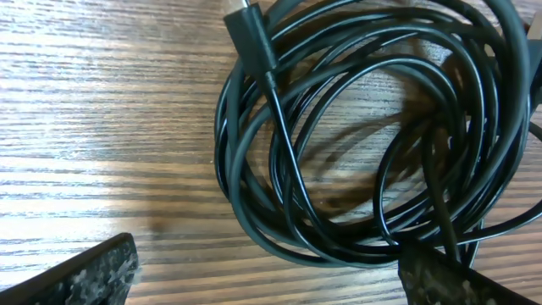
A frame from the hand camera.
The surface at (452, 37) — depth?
9.4 cm
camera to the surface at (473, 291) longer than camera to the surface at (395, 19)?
Nope
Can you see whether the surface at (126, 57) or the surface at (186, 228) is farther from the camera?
The surface at (186, 228)
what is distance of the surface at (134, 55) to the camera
8.6 cm
